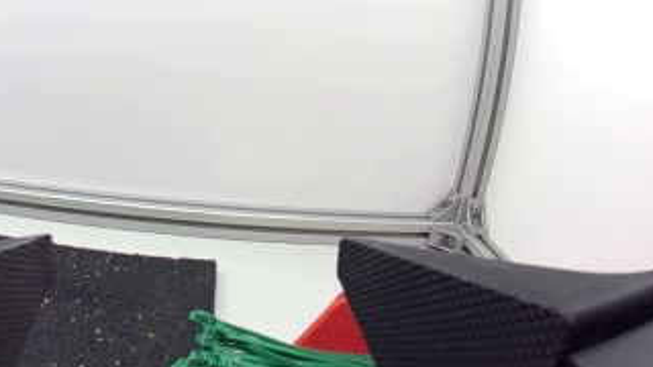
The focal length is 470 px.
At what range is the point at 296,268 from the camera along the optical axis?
58.6 centimetres

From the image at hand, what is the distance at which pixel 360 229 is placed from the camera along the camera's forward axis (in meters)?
0.666

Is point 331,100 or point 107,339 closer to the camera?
point 107,339

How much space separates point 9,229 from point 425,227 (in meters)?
0.592

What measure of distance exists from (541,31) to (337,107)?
30.3cm

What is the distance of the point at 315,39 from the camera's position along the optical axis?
59.5 centimetres

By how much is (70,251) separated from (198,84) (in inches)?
10.74

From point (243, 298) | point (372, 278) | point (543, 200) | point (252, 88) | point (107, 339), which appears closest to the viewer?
point (372, 278)

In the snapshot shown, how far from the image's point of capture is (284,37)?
585 millimetres

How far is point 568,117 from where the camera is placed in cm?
50.5

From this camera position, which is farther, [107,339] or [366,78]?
[366,78]

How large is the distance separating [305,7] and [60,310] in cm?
46.7

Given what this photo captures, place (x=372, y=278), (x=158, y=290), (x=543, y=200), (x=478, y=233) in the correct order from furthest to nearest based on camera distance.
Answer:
(x=478, y=233) → (x=543, y=200) → (x=158, y=290) → (x=372, y=278)

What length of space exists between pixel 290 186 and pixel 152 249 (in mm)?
215

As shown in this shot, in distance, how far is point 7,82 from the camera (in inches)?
20.45

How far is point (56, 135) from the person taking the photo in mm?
564

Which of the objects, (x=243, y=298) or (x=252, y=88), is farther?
(x=252, y=88)

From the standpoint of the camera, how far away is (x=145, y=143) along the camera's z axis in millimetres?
598

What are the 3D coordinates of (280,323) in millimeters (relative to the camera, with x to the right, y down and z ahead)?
(-43, 148, 478)

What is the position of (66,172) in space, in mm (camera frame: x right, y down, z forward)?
(-367, -10, 587)

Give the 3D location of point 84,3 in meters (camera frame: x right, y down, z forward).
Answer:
(-0.306, -0.234, 0.507)

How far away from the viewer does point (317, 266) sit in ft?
1.973

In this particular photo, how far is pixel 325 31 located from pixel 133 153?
31.2cm
